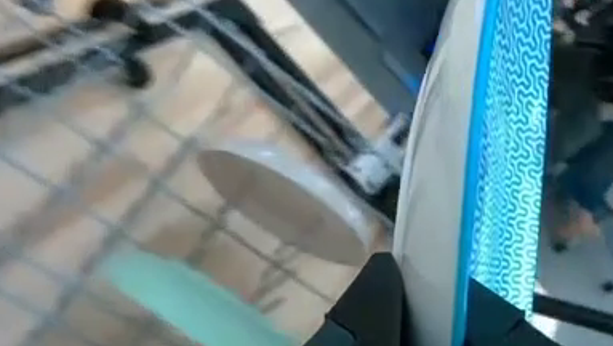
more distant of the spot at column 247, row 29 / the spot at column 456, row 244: the spot at column 247, row 29
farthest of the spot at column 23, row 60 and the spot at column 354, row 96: the spot at column 354, row 96
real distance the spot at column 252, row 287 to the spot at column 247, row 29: 379 millimetres
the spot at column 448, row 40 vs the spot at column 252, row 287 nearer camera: the spot at column 448, row 40
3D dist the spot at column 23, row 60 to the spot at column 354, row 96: 463 millimetres
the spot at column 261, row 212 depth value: 555 millimetres
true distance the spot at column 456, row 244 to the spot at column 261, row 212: 485 millimetres
